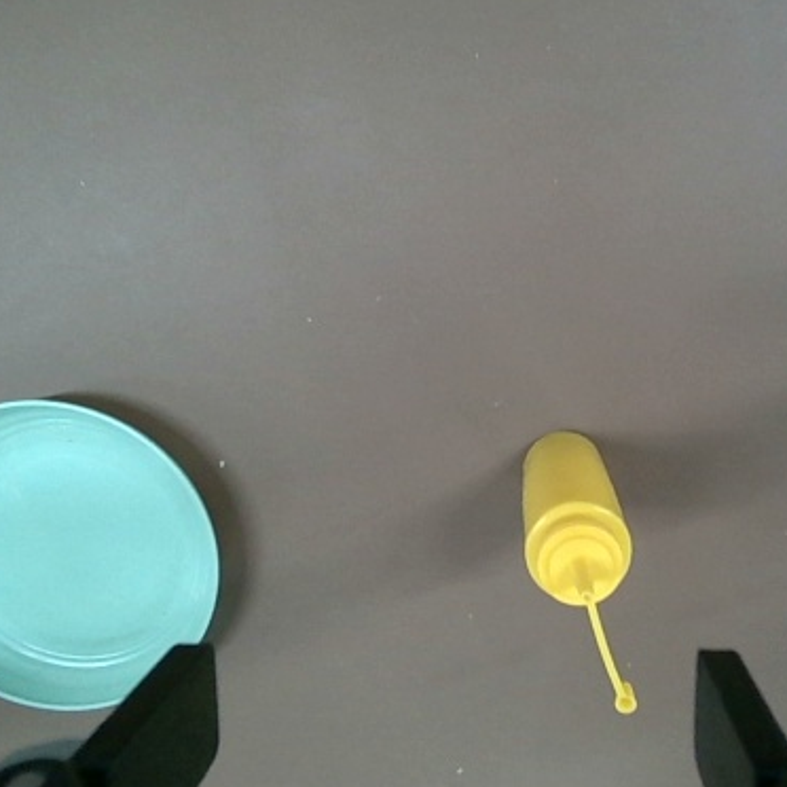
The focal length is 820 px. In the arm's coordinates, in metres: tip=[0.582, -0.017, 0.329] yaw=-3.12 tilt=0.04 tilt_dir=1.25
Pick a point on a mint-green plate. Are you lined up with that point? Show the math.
Mint-green plate: pixel (53, 561)
Where the gripper would land: (502, 382)
Gap right in the image ≈ -0.281 m
Gap up in the image ≈ -0.112 m
Image right, in the arm's axes = (cos(yaw), sin(yaw)) = (cos(-3.12), sin(-3.12)) = (-1.000, -0.022)
Image up, in the arm's axes = (-sin(yaw), cos(yaw)) = (0.022, -1.000)
Move = gap right × image right + gap up × image up = -0.281 × (-1.000, -0.022) + (-0.112) × (0.022, -1.000) = (0.279, 0.118) m
New position = tip + move = (0.582, -0.017) + (0.279, 0.118) = (0.861, 0.101) m
Length of the move = √(0.279² + 0.118²) = 0.303 m
Lined up (within 0.02 m)? 0.303 ≥ 0.02, so no
